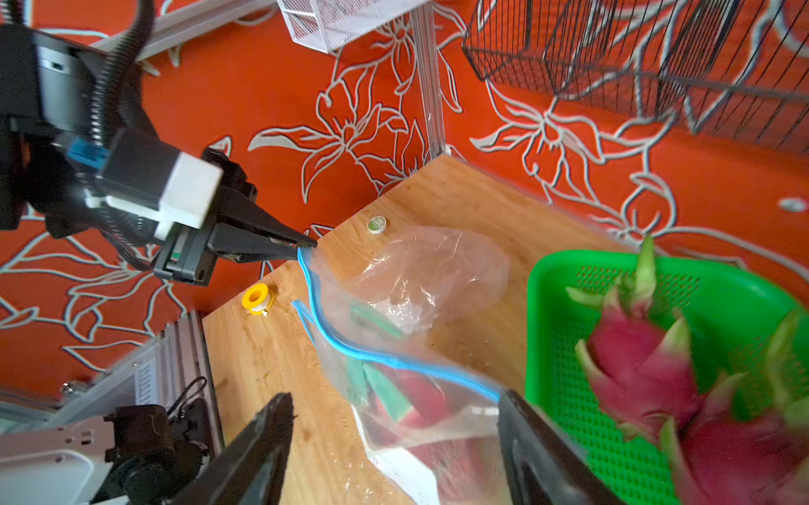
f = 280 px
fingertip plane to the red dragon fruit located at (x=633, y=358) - 0.17 m
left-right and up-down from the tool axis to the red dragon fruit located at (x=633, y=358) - right by 0.27 m and down by 0.16 m
